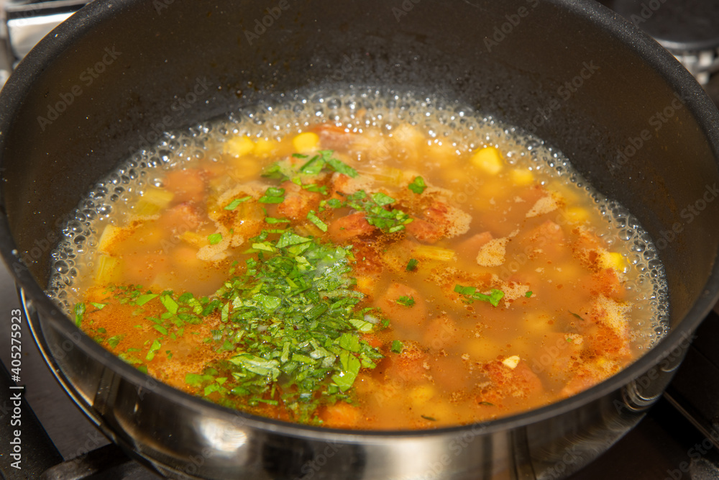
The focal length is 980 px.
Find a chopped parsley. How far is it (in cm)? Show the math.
Location: (277, 327)
Endpoints: (113, 340), (400, 345)
Size in the image = √((400 − 113)² + (345 − 340)²) = 287 px
Real size ≈ 8.9 cm
Depth = focal length × real size ÷ size in the image = 980 × 8.9 ÷ 287 = 30.4 cm
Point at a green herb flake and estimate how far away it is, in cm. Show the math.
Location: (479, 296)
Endpoints: (454, 289), (503, 297)
Size in the image = √((503 − 454)² + (297 − 289)²) = 50 px
Real size ≈ 1.6 cm
Depth = focal length × real size ÷ size in the image = 980 × 1.6 ÷ 50 = 31.4 cm
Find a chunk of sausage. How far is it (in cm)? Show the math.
Location: (402, 311)
Endpoints: (385, 293), (423, 323)
Size in the image = √((423 − 385)² + (323 − 293)²) = 48 px
Real size ≈ 1.6 cm
Depth = focal length × real size ÷ size in the image = 980 × 1.6 ÷ 48 = 32.7 cm
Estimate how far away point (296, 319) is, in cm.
30.3
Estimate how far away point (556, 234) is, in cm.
34.3
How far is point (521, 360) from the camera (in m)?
0.305
